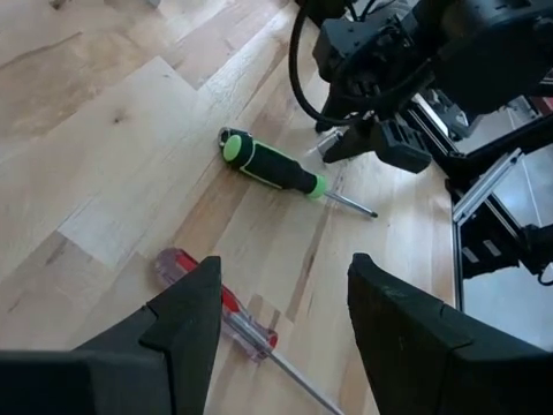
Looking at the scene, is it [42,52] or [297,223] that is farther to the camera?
[297,223]

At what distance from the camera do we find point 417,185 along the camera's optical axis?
1.869ft

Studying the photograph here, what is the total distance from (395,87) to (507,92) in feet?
0.290

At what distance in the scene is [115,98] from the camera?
0.270 metres

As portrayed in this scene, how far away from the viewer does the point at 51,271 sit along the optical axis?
0.635 ft

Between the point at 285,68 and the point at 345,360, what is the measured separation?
0.332 m

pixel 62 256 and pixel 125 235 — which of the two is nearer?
pixel 62 256

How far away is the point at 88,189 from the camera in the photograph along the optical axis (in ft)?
0.743

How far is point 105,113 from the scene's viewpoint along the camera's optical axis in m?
0.258

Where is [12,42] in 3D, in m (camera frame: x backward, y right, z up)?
(-0.233, -0.173, 0.108)

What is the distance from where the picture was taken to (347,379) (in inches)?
12.04

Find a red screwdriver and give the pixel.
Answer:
(227, 316)

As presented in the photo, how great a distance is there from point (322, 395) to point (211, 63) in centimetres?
31.0

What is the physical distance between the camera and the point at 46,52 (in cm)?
24.7

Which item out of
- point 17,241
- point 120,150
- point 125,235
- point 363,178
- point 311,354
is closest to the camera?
point 17,241

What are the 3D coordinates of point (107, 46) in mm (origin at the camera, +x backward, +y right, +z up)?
(-285, -133, 126)

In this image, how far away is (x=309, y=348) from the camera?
29.2cm

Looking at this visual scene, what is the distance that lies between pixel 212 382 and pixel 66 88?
0.713 ft
